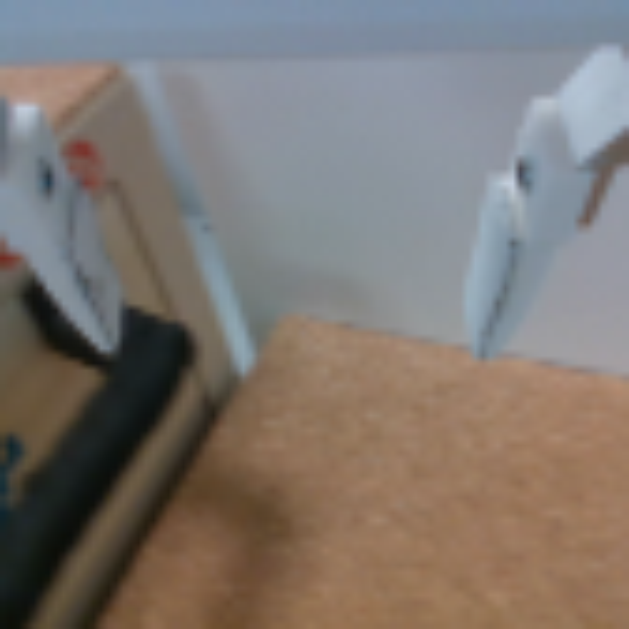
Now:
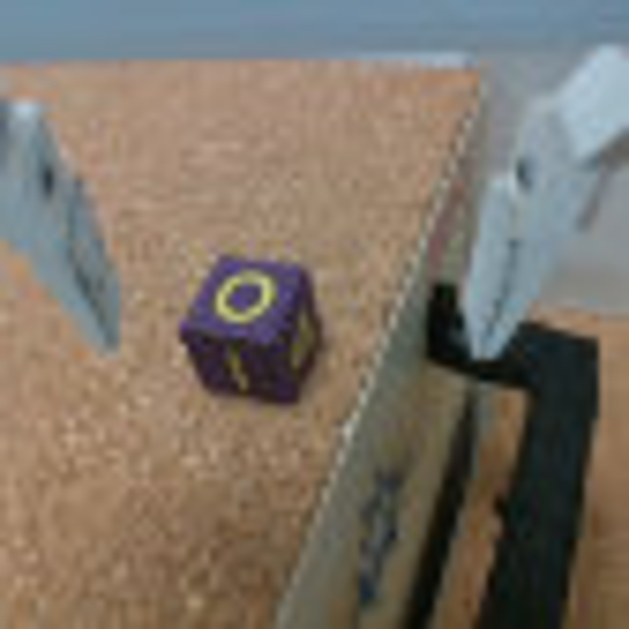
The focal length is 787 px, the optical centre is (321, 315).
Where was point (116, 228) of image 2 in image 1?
out of view
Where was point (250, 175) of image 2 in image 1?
out of view
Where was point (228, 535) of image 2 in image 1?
out of view
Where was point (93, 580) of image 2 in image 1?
out of view
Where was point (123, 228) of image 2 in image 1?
out of view
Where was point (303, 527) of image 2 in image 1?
out of view
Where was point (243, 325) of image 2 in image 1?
out of view
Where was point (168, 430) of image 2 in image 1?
out of view
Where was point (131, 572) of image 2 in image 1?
out of view
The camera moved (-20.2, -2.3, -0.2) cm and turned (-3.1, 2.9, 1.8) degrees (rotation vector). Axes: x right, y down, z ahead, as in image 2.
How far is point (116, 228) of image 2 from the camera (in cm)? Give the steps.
Match in image 1: out of view, so can't triangulate
Estimated depth ≈ 35.1 cm
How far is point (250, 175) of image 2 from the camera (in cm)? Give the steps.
Match in image 1: out of view, so can't triangulate
Estimated depth ≈ 36.2 cm
